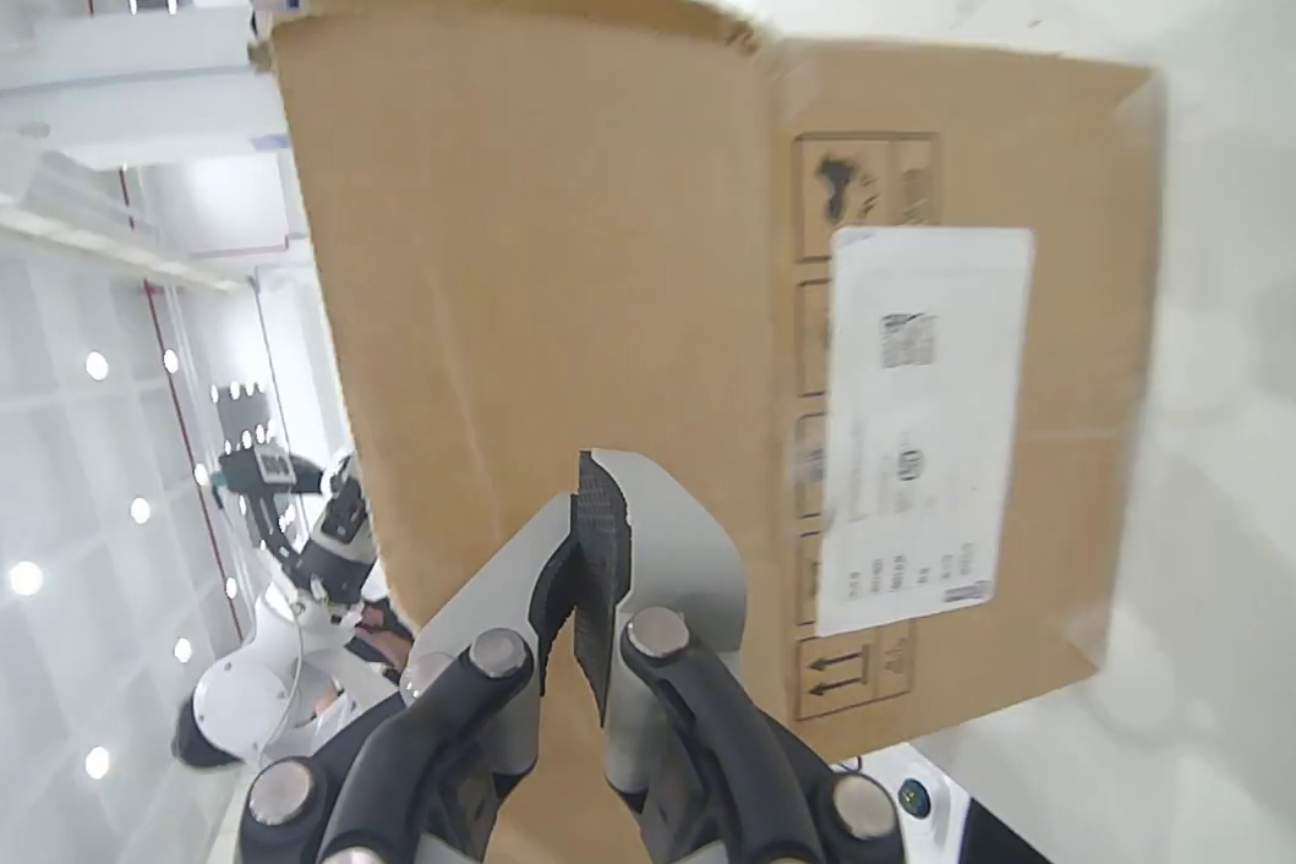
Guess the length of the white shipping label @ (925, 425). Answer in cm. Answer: Approximately 13.0 cm
